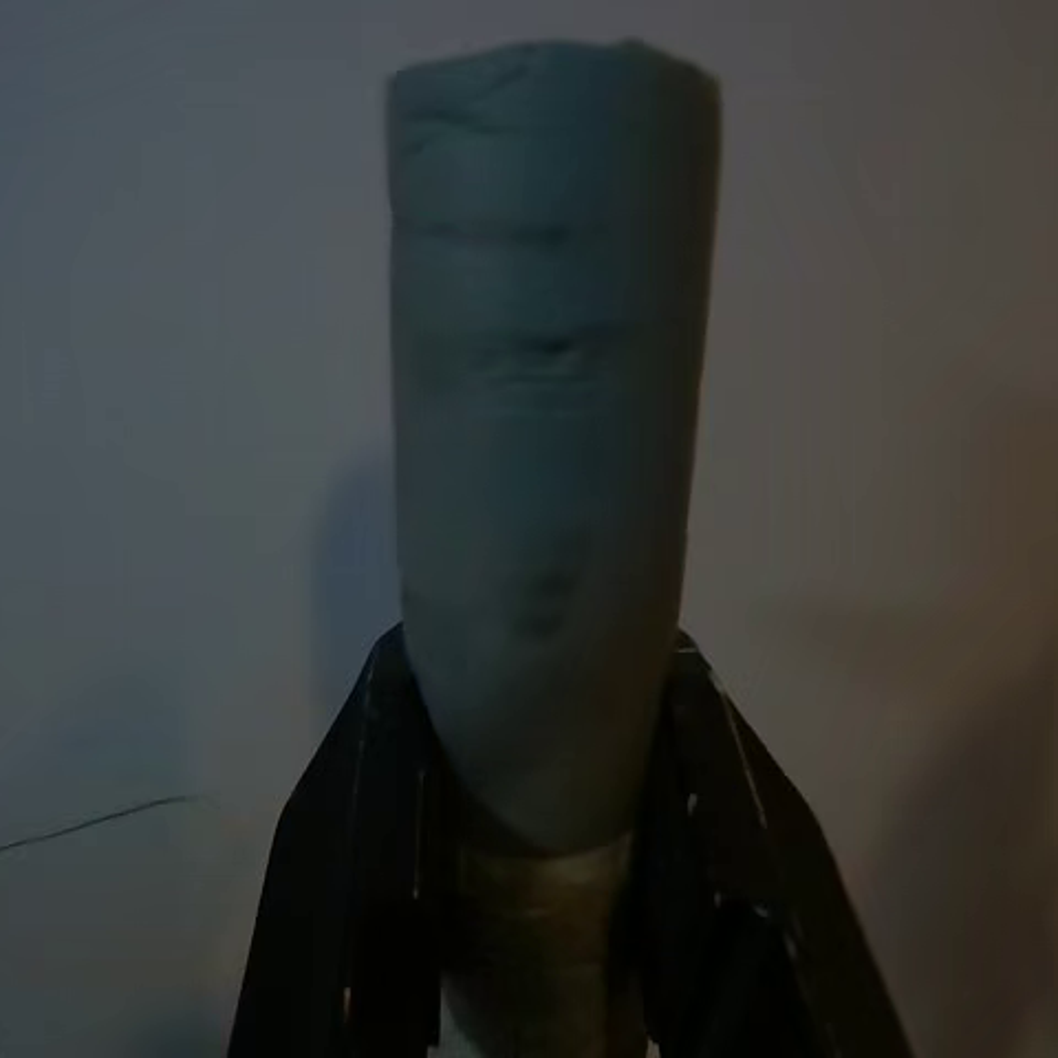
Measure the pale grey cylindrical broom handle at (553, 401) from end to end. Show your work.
Real span ~ 6.1 cm
Edges: (553, 45), (553, 851)
Apparent span = 851 - 45 = 806 px
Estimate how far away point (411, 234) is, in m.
0.064
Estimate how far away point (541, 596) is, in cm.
6.5
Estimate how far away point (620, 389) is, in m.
0.061
